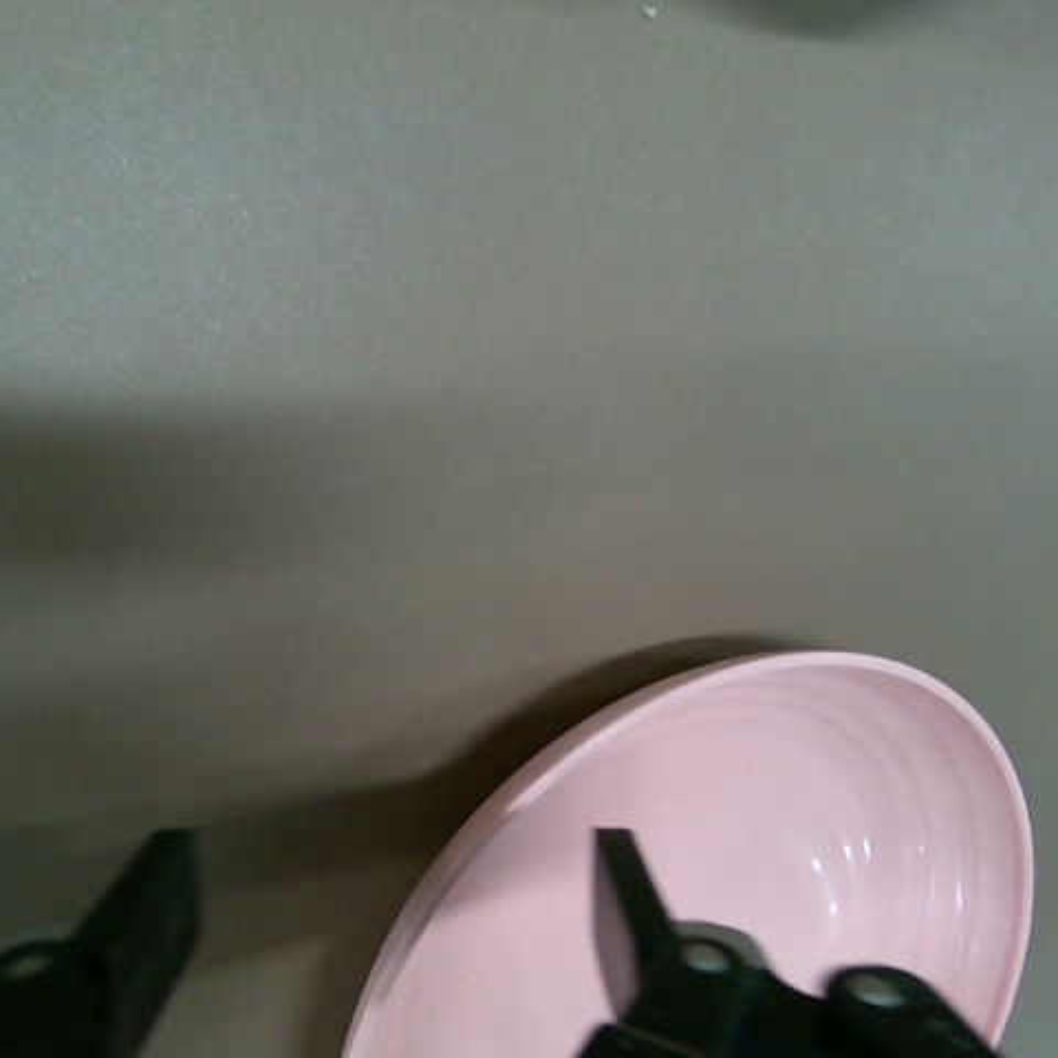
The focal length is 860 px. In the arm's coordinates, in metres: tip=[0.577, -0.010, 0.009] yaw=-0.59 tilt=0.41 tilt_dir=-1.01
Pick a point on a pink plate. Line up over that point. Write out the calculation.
Pink plate: pixel (821, 803)
Going straight down, the gripper lands at: (365, 810)
Gap right in the image: about 0.123 m
Gap up in the image: about -0.025 m
Image right, in the arm's axes = (cos(yaw), sin(yaw)) = (cos(-0.59), sin(-0.59)) = (0.831, -0.556)
Image up, in the arm's axes = (-sin(yaw), cos(yaw)) = (0.556, 0.831)
Move = gap right * image right + gap up * image up = 0.123 * (0.831, -0.556) + (-0.025) * (0.556, 0.831) = (0.088, -0.089) m
Goal = tip + move = (0.577, -0.010) + (0.088, -0.089) = (0.665, -0.099) m
Length of the move = sqrt(0.088^2 + (-0.089)^2) = 0.125 m
Lined up to begin with (within 0.02 m)? 0.125 >= 0.02, so no
